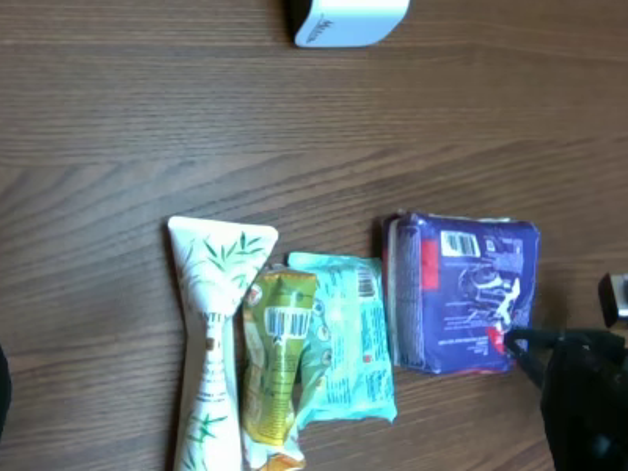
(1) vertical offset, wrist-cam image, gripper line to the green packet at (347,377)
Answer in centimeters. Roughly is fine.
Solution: 21cm down
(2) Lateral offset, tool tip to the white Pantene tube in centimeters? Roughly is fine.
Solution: 3cm to the left
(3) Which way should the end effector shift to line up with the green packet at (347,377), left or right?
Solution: Right
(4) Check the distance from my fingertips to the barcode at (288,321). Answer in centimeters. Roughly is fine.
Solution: Around 25cm
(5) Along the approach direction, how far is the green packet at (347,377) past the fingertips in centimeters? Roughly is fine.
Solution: Around 20cm
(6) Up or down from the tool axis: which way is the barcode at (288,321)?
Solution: Down
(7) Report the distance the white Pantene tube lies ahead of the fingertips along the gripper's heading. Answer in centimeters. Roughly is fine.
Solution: Around 24cm
